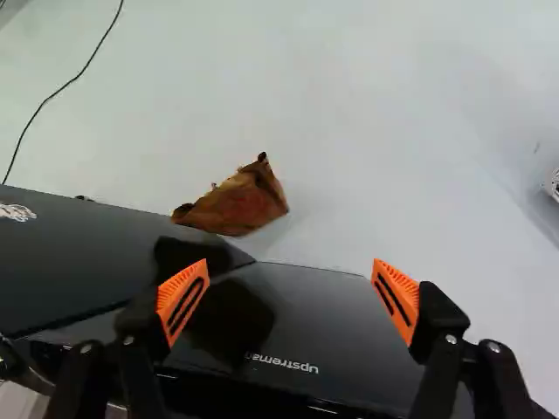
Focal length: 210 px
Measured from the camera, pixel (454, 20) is 0.97 meters away.
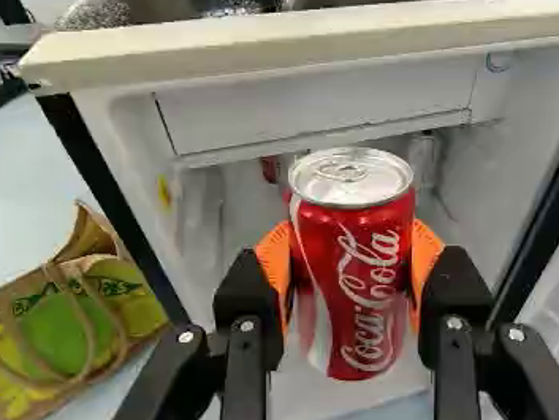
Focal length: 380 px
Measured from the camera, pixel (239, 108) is 0.36 meters away.
